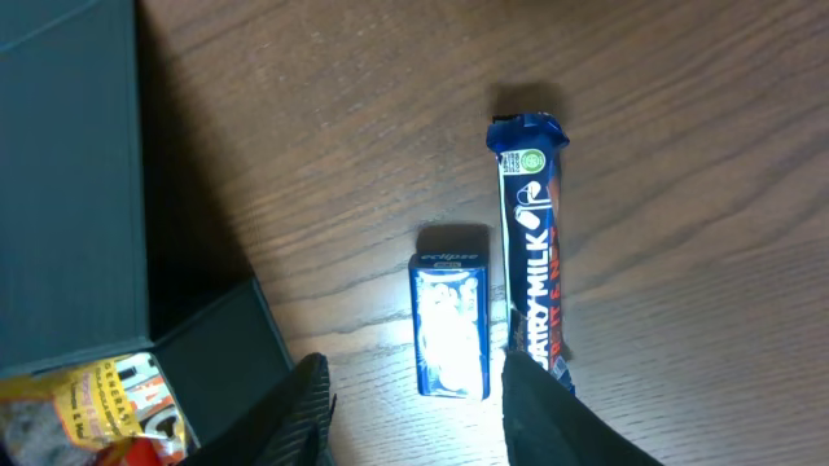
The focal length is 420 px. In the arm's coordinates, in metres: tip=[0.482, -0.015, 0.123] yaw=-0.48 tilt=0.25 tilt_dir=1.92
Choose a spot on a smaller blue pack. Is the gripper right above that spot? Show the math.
Smaller blue pack: pixel (447, 276)
Where the gripper would land: (458, 234)
Error right in the picture ≈ -0.002 m
Error up in the picture ≈ -0.015 m
Picture right, in the arm's axes = (cos(yaw), sin(yaw)) = (cos(-0.48), sin(-0.48)) = (0.887, -0.462)
Picture up, in the arm's axes = (-sin(yaw), cos(yaw)) = (0.462, 0.887)
Move = error right × picture right + error up × picture up = -0.002 × (0.887, -0.462) + (-0.015) × (0.462, 0.887) = (-0.009, -0.012) m
Goal = tip + move = (0.482, -0.015) + (-0.009, -0.012) = (0.473, -0.027) m
Distance to move = √((-0.009)² + (-0.012)²) = 0.015 m
Lined up (within 0.02 m)? 0.015 < 0.02, so yes
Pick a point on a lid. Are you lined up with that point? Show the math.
Lid: pixel (73, 258)
Where the gripper would land: (458, 234)
Error right in the picture ≈ -0.178 m
Error up in the picture ≈ -0.006 m
Picture right, in the arm's axes = (cos(yaw), sin(yaw)) = (cos(-0.48), sin(-0.48)) = (0.887, -0.462)
Picture up, in the arm's axes = (-sin(yaw), cos(yaw)) = (0.462, 0.887)
Move = error right × picture right + error up × picture up = -0.178 × (0.887, -0.462) + (-0.006) × (0.462, 0.887) = (-0.161, 0.077) m
Goal = tip + move = (0.482, -0.015) + (-0.161, 0.077) = (0.321, 0.062) m
Distance to move = √((-0.161)² + 0.077²) = 0.178 m
Lined up (within 0.02 m)? 0.178 ≥ 0.02, so no
